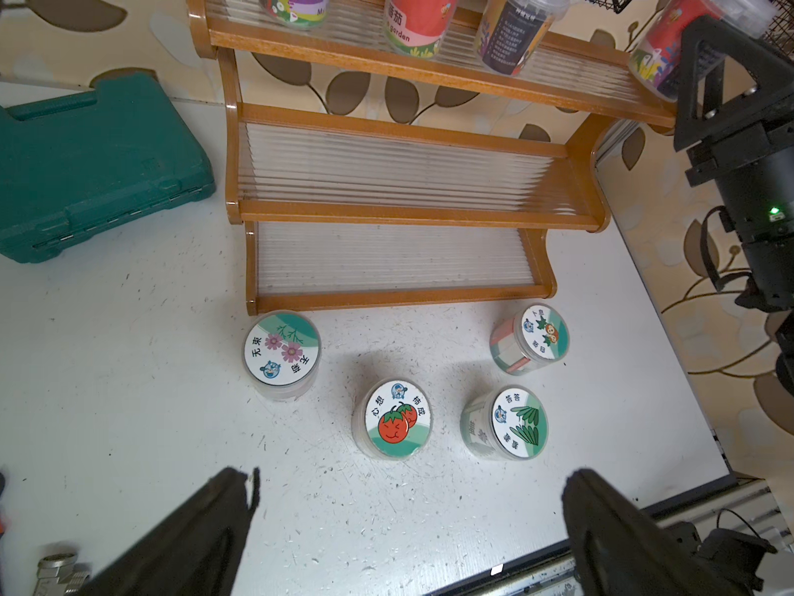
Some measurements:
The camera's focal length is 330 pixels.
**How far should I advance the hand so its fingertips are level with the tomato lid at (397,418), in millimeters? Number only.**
208

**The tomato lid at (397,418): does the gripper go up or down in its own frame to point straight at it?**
down

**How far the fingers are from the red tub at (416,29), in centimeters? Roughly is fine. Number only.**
31

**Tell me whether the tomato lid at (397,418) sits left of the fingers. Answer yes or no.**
yes

